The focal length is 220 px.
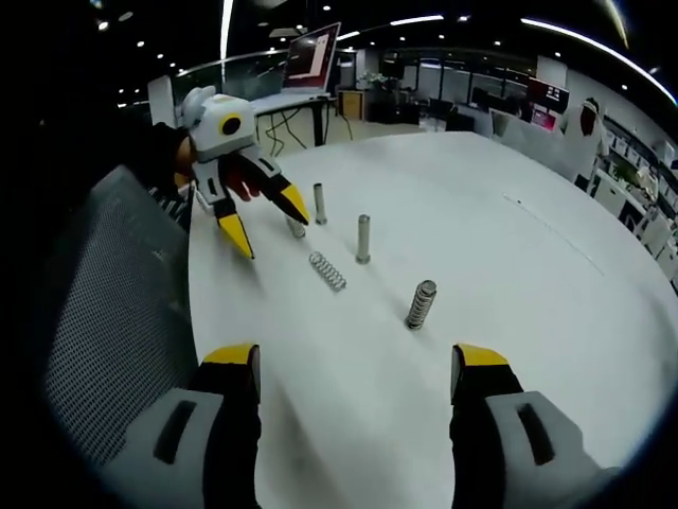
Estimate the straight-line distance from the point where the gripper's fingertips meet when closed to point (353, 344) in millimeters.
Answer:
61

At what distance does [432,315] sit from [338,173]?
349 millimetres

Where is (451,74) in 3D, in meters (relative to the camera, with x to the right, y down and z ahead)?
(2.303, -3.876, 3.439)

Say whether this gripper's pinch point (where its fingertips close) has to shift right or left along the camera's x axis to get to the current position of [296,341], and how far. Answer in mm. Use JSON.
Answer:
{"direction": "left", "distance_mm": 50}

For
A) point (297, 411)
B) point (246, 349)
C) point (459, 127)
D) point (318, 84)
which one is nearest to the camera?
point (246, 349)

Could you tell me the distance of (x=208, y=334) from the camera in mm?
184

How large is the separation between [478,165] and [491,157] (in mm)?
177

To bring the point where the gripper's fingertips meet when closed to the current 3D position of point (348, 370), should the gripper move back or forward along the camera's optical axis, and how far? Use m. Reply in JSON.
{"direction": "forward", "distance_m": 0.039}

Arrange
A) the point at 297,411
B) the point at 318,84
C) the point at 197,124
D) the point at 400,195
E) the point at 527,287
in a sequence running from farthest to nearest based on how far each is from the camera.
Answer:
the point at 318,84 > the point at 400,195 > the point at 527,287 > the point at 197,124 > the point at 297,411

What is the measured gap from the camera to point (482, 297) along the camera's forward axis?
0.211 m

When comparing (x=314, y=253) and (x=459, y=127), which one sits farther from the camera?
(x=459, y=127)

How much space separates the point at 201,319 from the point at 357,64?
5.929 metres

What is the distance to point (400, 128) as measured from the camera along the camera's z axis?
4.014 m

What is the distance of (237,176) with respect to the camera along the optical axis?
26.1 cm

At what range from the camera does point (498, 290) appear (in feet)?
0.713

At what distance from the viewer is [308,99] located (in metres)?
0.517

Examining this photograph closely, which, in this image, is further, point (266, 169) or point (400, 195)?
point (400, 195)

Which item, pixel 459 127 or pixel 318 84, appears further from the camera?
pixel 459 127

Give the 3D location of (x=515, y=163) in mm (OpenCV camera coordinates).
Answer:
(606, -311, 602)

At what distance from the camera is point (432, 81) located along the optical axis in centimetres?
382.9

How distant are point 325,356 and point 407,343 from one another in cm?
7.2

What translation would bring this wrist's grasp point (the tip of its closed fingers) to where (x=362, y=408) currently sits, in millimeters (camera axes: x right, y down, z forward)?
(7, 59, 14)

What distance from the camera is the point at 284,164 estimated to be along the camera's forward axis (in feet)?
1.657

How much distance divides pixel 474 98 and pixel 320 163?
15.618 feet

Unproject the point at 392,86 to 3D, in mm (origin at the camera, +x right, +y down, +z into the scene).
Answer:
(999, -3651, 3988)

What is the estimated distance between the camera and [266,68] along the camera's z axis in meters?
3.479

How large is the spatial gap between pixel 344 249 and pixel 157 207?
30.9cm
